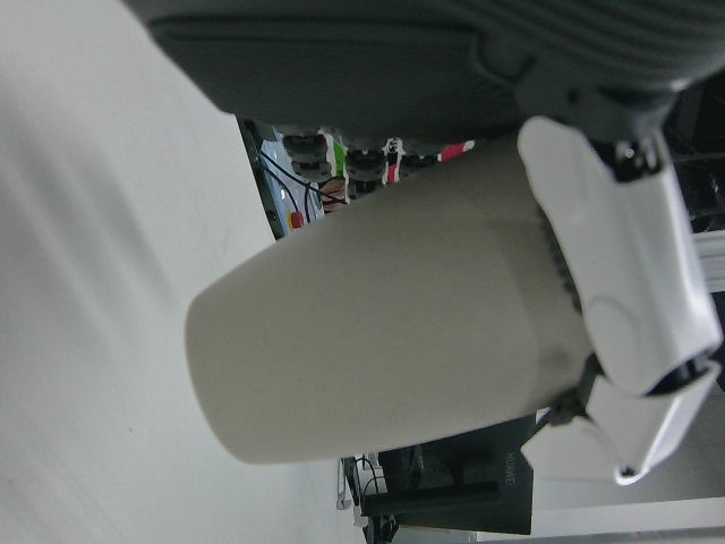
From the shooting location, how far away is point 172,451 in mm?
325

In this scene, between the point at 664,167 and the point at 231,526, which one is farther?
the point at 231,526

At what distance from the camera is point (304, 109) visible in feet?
0.305

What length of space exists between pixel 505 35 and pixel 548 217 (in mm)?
32

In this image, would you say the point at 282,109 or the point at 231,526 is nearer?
the point at 282,109

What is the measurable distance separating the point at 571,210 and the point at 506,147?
0.111 ft

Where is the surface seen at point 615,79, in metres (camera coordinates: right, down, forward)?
(0.031, -0.023, 0.065)

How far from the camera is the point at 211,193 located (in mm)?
431

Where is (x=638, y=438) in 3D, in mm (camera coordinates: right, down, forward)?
(47, 29, 89)

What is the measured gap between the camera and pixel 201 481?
0.357m

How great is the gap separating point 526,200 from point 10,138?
0.224 meters

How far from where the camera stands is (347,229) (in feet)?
0.403

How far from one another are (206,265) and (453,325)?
0.334m

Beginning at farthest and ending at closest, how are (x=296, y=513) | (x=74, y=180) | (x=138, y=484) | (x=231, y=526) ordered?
(x=296, y=513) → (x=231, y=526) → (x=138, y=484) → (x=74, y=180)

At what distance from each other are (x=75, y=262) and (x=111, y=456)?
100 mm

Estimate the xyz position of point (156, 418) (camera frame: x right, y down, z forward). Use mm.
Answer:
(-124, 89, 312)

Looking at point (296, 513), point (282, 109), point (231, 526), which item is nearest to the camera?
point (282, 109)

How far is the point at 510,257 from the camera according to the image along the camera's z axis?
0.104 m

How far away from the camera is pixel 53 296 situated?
24.0 cm

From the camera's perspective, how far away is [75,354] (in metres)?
0.249

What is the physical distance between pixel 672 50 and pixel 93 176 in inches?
11.12

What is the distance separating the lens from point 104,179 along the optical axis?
0.288 m

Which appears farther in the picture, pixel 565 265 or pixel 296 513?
pixel 296 513
